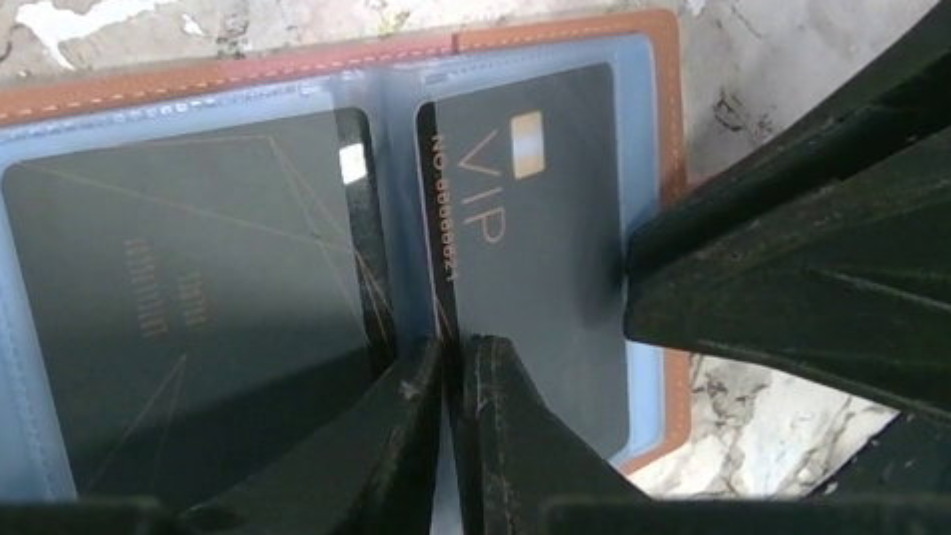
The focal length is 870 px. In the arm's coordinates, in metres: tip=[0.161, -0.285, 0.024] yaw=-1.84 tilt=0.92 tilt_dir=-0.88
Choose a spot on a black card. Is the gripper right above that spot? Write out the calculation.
Black card: pixel (542, 254)
Going straight down, the gripper lands at: (407, 335)
Offset right in the picture: about 0.023 m
Offset up in the picture: about 0.015 m
Picture right, in the arm's axes = (cos(yaw), sin(yaw)) = (cos(-1.84), sin(-1.84)) = (-0.266, -0.964)
Picture up, in the arm's axes = (-sin(yaw), cos(yaw)) = (0.964, -0.266)
Move = offset right * picture right + offset up * picture up = 0.023 * (-0.266, -0.964) + 0.015 * (0.964, -0.266) = (0.008, -0.026) m
Target = tip + move = (0.161, -0.285) + (0.008, -0.026) = (0.169, -0.311) m
Distance to move = sqrt(0.008^2 + (-0.026)^2) = 0.027 m
Lined up (within 0.02 m)? 0.027 >= 0.02, so no
